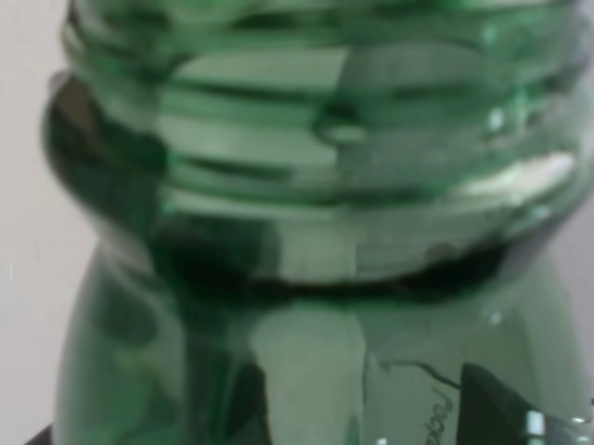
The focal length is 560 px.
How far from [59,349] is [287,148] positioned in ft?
0.448

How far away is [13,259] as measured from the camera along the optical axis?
0.720 ft

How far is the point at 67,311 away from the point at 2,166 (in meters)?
0.075

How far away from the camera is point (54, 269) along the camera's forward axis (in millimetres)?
240

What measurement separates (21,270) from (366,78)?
0.179 metres

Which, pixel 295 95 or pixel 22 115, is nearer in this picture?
pixel 22 115

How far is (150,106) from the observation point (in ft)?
0.847

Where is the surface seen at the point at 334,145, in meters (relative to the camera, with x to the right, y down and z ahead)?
(0.017, -0.038, 0.275)

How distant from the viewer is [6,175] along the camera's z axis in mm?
208

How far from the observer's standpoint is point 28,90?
208 mm

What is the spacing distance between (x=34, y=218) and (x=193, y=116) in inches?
3.27

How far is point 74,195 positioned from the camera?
9.34 inches

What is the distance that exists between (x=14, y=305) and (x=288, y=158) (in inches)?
5.21

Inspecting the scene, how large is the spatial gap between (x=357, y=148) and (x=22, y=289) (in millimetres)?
160

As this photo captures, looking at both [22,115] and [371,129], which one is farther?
[371,129]

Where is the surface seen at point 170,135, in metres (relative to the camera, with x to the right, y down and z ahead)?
(-0.059, -0.041, 0.262)

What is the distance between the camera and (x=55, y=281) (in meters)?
0.242

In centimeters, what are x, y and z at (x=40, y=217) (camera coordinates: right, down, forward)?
(-10.3, -0.2, 22.8)

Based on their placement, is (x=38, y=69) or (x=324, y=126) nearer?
(x=38, y=69)

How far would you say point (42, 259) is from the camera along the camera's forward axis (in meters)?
0.233

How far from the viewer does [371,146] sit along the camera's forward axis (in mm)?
278
